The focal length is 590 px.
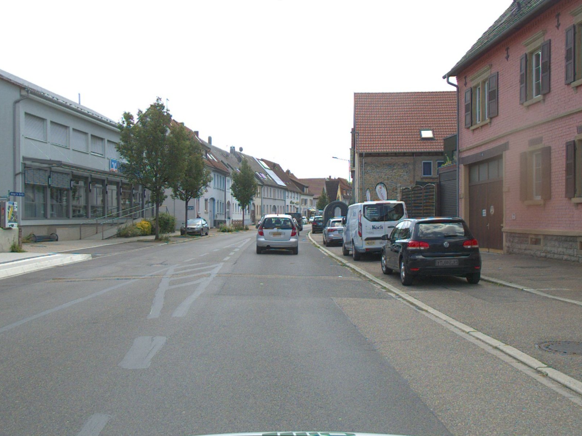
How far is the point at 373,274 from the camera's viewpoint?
53.7 ft

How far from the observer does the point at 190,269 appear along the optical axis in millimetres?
17339

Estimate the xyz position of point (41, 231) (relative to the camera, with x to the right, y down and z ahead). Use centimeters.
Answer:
(-1464, 78, 3410)

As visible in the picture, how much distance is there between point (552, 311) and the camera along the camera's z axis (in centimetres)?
951

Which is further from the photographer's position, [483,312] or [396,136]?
[396,136]

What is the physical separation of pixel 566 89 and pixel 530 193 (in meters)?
3.62

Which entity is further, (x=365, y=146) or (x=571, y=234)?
(x=365, y=146)

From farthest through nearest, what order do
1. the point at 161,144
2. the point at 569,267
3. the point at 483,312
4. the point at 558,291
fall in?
the point at 161,144
the point at 569,267
the point at 558,291
the point at 483,312

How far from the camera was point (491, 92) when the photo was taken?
22.2 meters

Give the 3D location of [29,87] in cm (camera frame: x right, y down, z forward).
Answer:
(-1602, -762, 3561)

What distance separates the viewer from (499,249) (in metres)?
22.4

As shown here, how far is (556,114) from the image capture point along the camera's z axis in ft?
58.3

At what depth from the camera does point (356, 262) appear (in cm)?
2045

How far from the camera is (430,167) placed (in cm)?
5432

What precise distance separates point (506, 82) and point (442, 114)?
36.3 meters

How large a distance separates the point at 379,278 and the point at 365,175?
39.6 metres

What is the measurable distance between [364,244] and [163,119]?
23.3m

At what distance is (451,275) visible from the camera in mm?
13029

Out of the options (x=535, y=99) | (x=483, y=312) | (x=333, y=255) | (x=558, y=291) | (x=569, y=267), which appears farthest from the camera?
(x=333, y=255)

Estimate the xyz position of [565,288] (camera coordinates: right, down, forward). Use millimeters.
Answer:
(5540, 1352, 11996)

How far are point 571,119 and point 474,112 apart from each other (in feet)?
24.5

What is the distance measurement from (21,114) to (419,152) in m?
34.4

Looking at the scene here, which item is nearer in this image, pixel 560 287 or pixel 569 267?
pixel 560 287
